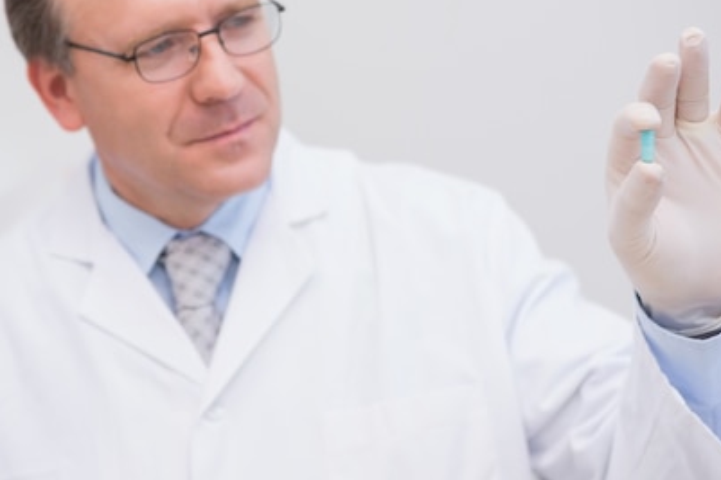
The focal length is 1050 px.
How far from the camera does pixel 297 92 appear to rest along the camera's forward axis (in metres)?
1.61

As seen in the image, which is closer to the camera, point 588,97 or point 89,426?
point 89,426

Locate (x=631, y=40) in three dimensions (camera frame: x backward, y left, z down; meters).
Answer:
(-1.50, -0.38, -0.28)

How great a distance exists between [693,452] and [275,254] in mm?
461

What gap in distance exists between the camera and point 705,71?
30.8 inches

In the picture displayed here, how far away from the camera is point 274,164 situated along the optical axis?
118cm

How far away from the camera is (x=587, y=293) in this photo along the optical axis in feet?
5.17

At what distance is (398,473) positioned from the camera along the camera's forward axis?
1.04 meters

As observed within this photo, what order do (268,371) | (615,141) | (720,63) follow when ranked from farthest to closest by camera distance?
(720,63)
(268,371)
(615,141)

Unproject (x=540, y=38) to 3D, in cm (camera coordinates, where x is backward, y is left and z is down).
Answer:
(-153, -26, -29)

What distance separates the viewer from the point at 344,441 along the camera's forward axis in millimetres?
1032

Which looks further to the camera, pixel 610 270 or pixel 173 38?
pixel 610 270

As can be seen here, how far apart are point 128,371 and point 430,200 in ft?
1.20

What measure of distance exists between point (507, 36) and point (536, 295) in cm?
58

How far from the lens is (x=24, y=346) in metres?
1.09

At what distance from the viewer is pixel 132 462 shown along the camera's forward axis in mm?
1026

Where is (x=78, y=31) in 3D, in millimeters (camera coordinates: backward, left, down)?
(-1079, 295, -218)

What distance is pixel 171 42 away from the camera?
3.43 feet

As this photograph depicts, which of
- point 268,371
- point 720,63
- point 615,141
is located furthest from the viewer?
point 720,63

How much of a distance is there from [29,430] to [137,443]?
0.41 feet

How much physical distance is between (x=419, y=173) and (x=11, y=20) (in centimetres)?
49

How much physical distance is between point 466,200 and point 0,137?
939 mm

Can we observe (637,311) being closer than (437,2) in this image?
Yes
